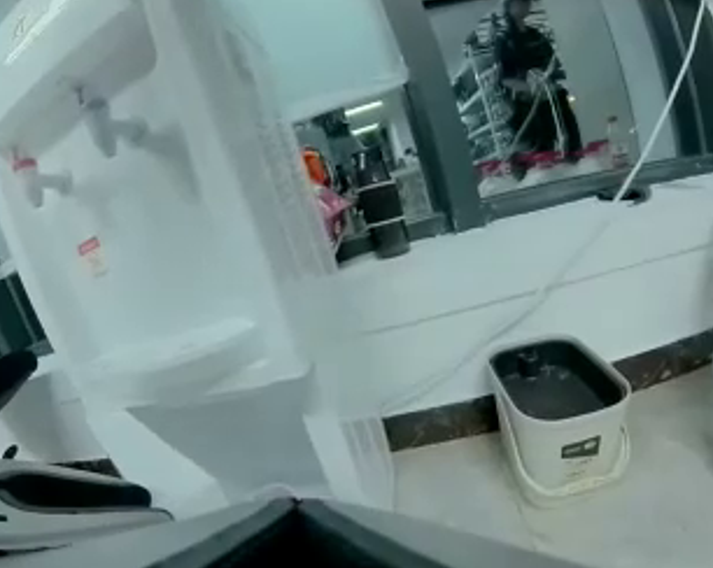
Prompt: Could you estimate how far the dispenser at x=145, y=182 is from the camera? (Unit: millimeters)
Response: 280 millimeters

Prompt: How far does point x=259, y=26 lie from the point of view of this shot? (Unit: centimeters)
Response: 81.6 centimeters

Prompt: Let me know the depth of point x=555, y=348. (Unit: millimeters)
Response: 613 millimeters

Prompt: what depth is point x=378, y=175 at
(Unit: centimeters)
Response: 76.4 centimeters

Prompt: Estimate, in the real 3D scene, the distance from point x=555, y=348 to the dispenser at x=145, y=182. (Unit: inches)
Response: 26.8 inches

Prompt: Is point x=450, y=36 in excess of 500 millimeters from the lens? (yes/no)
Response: yes

